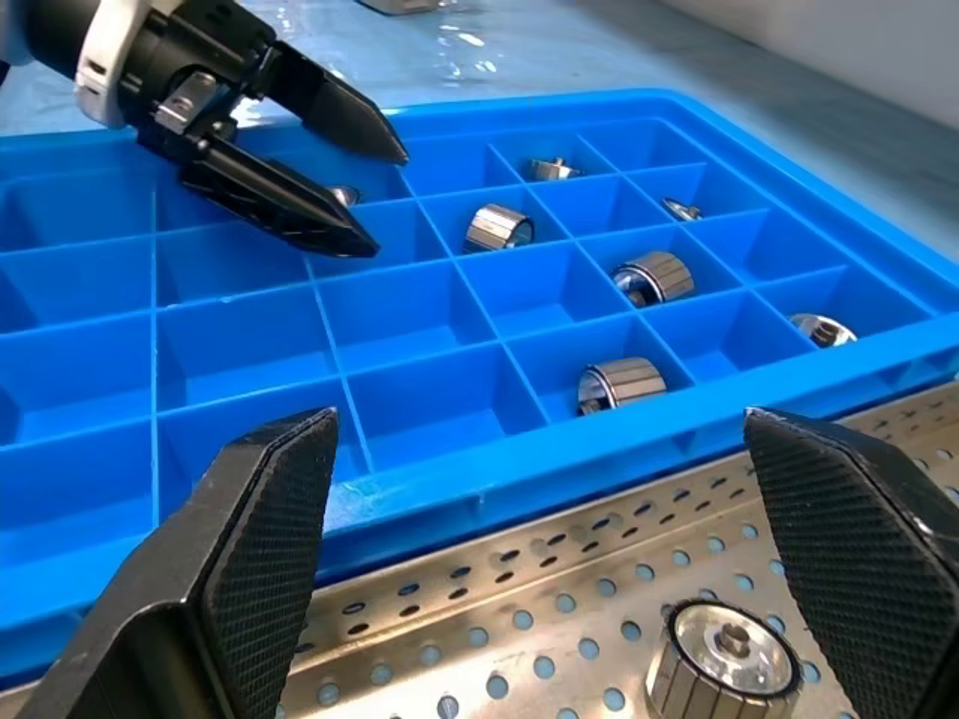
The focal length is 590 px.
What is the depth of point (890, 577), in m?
0.07
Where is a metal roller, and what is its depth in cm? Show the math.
Location: (610, 385)
Edge pixels: (579, 392), (659, 374)
Size in the image = √((659 - 579)² + (392 - 374)²) = 82 px
True size ≈ 2.8 cm
Distance = focal length × true size / size in the image = 590 × 2.8 / 82 = 20.1 cm
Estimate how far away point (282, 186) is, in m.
0.21
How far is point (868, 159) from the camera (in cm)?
43.8
